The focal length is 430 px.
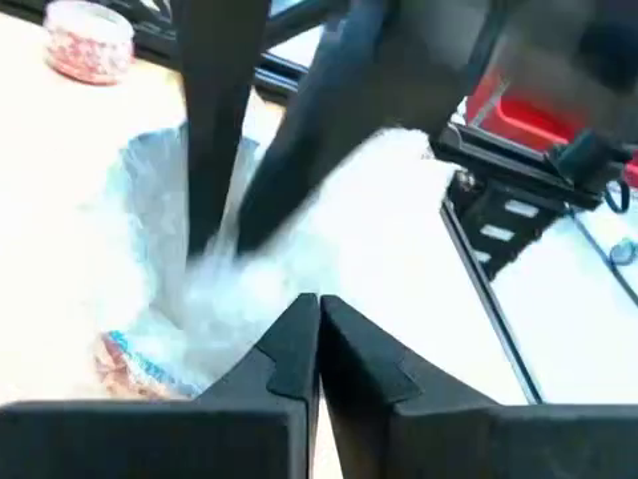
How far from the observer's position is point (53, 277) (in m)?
0.175

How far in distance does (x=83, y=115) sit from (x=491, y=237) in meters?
0.411

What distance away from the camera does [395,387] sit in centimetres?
6.3

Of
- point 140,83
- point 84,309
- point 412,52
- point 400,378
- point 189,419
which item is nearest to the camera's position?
point 189,419

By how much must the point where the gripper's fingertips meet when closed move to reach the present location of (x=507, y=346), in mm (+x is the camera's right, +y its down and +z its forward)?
(119, 48, 174)

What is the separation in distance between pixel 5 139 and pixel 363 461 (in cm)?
23.7

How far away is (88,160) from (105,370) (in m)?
0.123

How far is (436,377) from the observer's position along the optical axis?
0.067 metres

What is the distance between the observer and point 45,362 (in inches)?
5.97

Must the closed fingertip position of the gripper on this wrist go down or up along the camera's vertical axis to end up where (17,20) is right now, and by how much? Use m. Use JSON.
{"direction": "up", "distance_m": 0.172}

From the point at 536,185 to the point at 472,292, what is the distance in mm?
205

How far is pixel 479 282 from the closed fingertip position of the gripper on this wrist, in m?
0.241

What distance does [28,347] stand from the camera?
152mm

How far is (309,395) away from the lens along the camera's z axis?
0.061 metres

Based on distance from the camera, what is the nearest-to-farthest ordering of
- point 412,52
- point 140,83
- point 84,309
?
point 412,52 → point 84,309 → point 140,83

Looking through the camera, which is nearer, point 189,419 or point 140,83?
point 189,419

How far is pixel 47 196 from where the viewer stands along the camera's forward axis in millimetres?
199

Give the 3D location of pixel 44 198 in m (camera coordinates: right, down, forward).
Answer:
(-0.134, -0.020, 0.197)

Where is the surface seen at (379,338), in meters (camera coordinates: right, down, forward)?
(0.011, 0.019, 0.082)

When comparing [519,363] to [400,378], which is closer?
[400,378]

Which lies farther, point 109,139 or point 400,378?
point 109,139

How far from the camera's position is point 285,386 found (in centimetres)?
6.2

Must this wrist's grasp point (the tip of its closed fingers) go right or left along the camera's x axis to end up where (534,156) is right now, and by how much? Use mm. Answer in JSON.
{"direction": "right", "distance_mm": 221}

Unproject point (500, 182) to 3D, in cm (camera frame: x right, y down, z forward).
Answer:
(17.8, -5.6, 44.4)

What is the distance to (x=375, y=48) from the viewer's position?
9.7 cm

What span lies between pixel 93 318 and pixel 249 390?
14.0cm

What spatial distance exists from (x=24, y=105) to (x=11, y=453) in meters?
0.261
